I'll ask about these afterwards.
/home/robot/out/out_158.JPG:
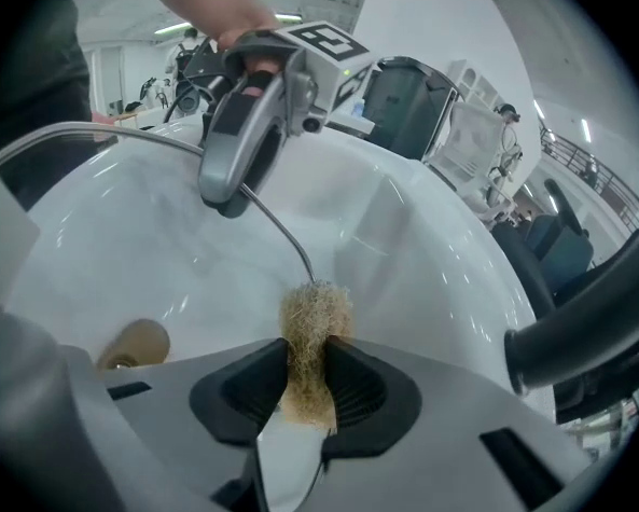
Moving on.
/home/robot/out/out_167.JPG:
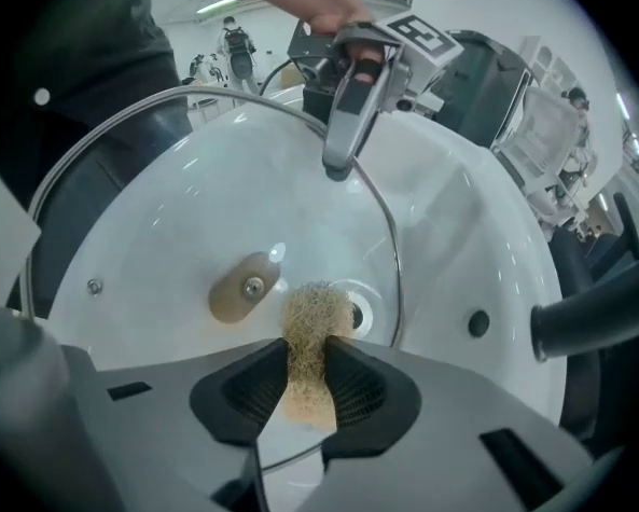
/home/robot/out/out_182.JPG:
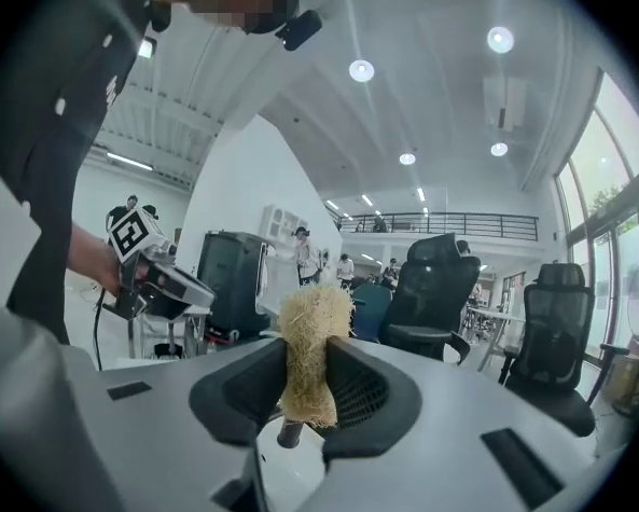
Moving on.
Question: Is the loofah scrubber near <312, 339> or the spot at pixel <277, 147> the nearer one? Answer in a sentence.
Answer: Out of the loofah scrubber near <312, 339> and the spot at pixel <277, 147>, closest to the camera is the loofah scrubber near <312, 339>.

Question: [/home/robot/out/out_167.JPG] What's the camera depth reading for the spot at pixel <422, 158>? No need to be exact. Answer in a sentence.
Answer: Seen from the camera, the spot at pixel <422, 158> lies at a depth of 8in.

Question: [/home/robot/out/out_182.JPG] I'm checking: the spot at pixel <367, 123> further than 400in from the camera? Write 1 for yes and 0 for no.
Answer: 0

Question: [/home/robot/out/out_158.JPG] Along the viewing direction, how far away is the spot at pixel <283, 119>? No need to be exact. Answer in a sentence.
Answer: The depth of the spot at pixel <283, 119> is 5in.

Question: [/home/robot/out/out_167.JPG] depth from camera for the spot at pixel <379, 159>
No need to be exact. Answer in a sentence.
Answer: From the lens, the spot at pixel <379, 159> is about 9in away.

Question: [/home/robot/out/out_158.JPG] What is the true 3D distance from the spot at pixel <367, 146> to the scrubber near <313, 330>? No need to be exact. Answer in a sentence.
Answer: distance from the spot at pixel <367, 146> to the scrubber near <313, 330> is roughly 11in

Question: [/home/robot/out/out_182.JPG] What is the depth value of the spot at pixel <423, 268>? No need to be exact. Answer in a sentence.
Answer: Along the camera's viewing axis, the spot at pixel <423, 268> is 33in out.

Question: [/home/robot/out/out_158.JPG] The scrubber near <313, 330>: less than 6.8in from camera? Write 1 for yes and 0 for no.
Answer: 1

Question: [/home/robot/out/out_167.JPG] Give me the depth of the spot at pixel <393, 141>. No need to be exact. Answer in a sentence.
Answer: The spot at pixel <393, 141> has a depth from the camera of 8in.

